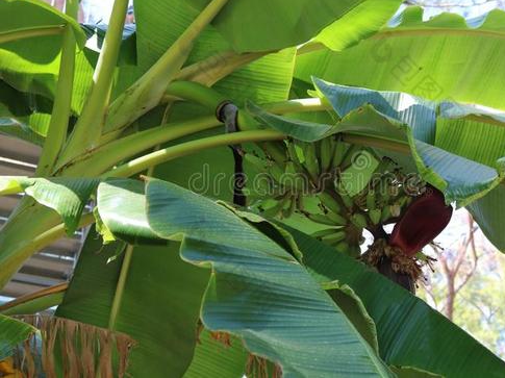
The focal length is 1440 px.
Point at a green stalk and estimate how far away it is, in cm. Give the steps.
Position in the image: (169, 134)
Edge pixels: (56, 172), (327, 103)
Span in the image = sqrt((327 - 56)**2 + (172 - 103)**2) = 280 px
Actual span ~ 60.0 cm
Distance from the camera = focal length * actual span / span in the image = 1440 * 60.0 / 280 = 308.6 cm
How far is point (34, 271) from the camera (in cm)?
461.8
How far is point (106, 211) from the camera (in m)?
2.487
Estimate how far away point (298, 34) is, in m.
3.068
